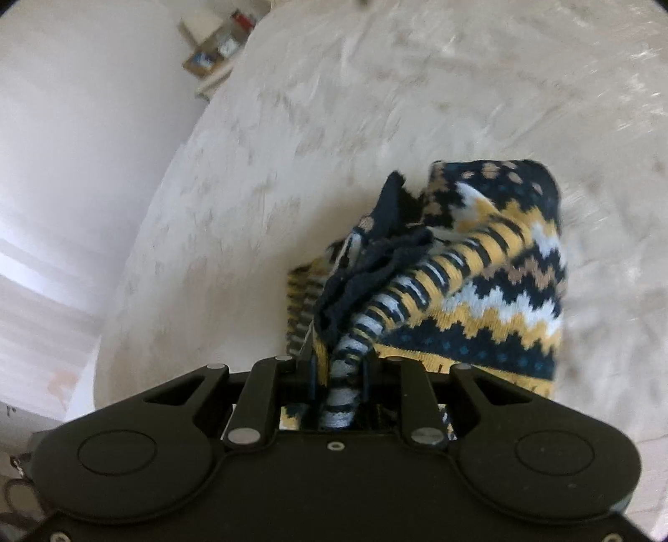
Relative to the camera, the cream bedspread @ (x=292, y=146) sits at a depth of 39.1 centimeters.
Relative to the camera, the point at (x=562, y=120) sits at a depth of 20.7 centimeters.
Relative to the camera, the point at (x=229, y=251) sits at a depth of 37.2 centimeters.
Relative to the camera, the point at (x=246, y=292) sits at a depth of 32.7 centimeters.
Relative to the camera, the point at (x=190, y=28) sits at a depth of 108.3 centimeters.
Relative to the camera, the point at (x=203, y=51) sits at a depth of 120.1 centimeters.
